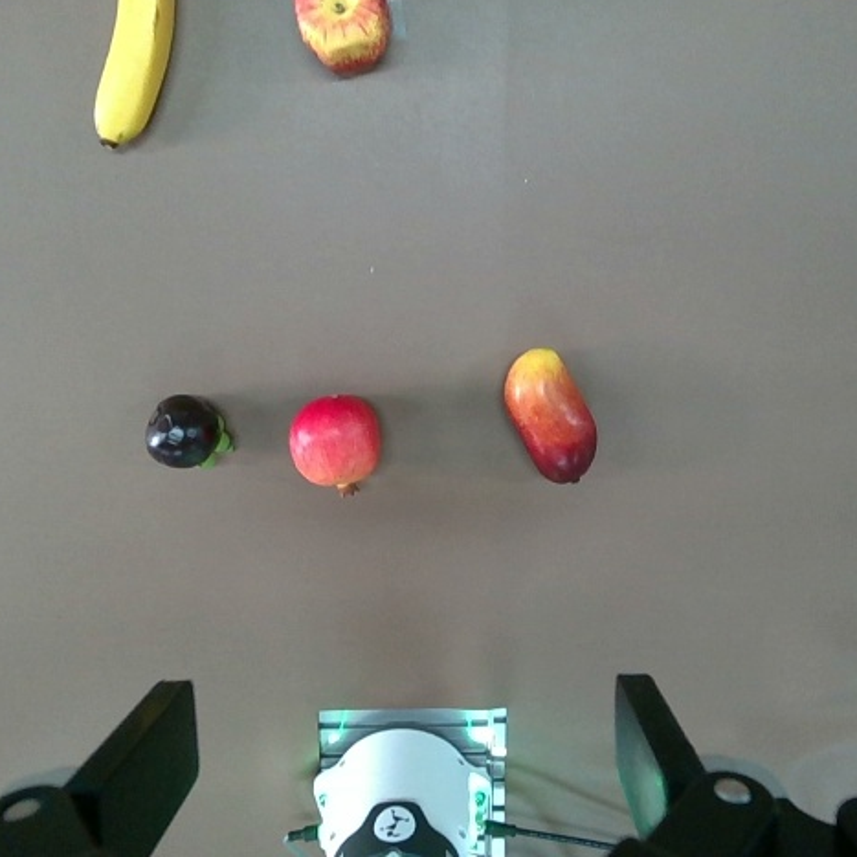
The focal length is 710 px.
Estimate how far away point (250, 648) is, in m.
0.703
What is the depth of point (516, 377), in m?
0.593
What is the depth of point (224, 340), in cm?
61.2
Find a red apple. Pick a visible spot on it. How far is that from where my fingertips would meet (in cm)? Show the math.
Where the fingertips would meet: at (410, 693), depth ≈ 16.4 cm
Red apple: at (342, 11), depth ≈ 48.9 cm
Forward = object depth - fingertip depth = 48.9 - 16.4 = 32.5 cm
Right of the fingertips ≈ -6.8 cm
Down from the fingertips ≈ -34.8 cm
Straight-line distance = sqrt(forward^2 + right^2 + down^2) = sqrt(32.5^2 + (-6.8)^2 + (-34.8)^2) = 48.1 cm
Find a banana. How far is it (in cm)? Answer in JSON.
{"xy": [145, 13], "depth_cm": 50.8}
